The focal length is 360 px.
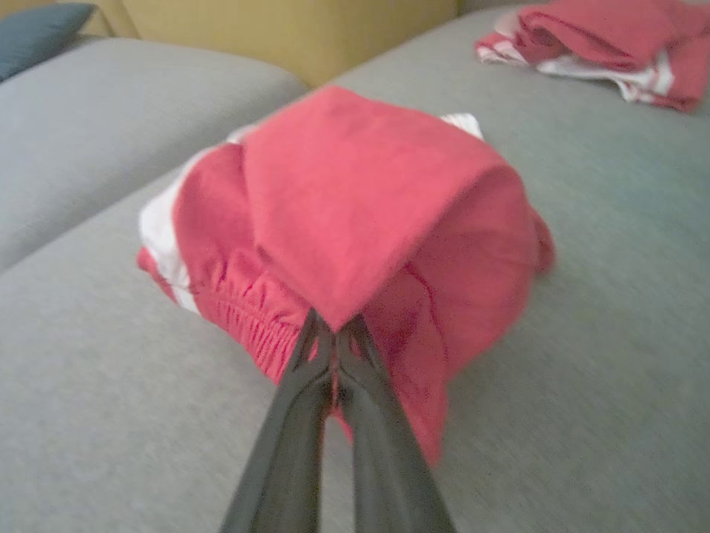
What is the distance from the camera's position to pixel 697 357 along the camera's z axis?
171 millimetres

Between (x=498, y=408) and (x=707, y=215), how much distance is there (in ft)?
0.608

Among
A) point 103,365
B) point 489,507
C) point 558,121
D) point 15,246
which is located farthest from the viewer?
point 15,246

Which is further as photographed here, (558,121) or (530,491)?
(558,121)

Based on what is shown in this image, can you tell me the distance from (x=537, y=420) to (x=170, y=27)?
4.191 feet

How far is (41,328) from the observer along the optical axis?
23.0 cm

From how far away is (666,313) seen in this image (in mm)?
185

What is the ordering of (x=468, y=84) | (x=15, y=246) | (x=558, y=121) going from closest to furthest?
(x=558, y=121) < (x=468, y=84) < (x=15, y=246)

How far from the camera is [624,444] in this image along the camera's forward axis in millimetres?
151

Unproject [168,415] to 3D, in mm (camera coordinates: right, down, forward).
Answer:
(-94, 75, 172)

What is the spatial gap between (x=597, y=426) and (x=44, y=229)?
1.976ft

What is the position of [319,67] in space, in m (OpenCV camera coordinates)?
(-0.064, -0.354, 0.650)

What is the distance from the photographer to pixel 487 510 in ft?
0.454

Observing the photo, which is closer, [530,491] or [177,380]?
[530,491]

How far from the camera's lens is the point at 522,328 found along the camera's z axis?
0.183 metres

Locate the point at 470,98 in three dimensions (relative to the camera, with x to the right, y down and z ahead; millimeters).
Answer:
(103, -150, 334)

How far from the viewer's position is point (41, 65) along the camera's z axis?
3.574 feet

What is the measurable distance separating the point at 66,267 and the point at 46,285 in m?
0.020

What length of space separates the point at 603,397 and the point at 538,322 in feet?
0.138

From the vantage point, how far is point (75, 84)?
752 mm

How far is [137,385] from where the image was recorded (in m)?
0.186

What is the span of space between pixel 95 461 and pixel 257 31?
782 millimetres

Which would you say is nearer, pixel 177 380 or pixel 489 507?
pixel 489 507
